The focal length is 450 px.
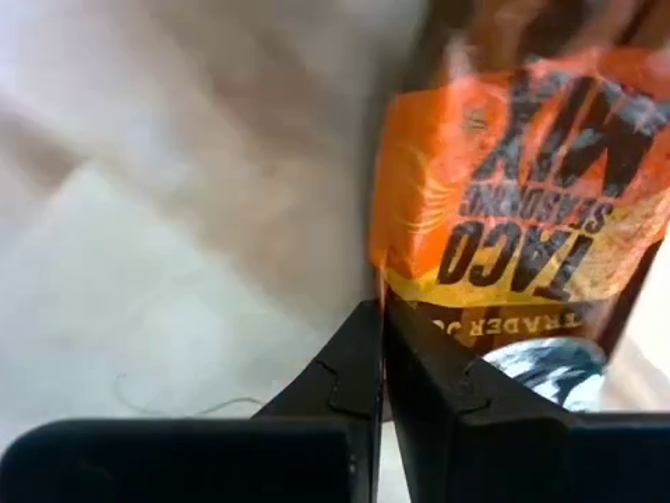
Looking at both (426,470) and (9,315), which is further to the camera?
(9,315)

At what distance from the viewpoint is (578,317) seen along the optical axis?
4.46 inches

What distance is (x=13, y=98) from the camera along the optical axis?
0.087m

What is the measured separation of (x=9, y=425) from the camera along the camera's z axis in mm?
112

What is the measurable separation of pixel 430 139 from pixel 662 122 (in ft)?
0.163

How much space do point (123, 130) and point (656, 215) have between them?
4.64 inches

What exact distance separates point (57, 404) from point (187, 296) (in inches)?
1.69

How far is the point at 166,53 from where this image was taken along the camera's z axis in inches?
3.45

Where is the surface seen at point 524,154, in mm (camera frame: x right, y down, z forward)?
(39, -20, 92)

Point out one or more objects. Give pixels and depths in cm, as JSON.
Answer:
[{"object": "orange taco seasoning packet", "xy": [533, 210], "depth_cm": 9.8}]

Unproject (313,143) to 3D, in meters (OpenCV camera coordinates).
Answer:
(-0.005, -0.023, 0.098)

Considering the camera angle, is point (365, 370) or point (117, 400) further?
point (117, 400)

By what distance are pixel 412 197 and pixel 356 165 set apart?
0.051 feet

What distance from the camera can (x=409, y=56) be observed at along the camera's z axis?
9.4 centimetres

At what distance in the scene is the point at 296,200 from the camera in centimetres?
10.2

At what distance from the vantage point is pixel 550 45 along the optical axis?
0.084 m

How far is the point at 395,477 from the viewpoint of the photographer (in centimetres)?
13.6

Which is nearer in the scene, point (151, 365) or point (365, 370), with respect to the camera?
point (365, 370)
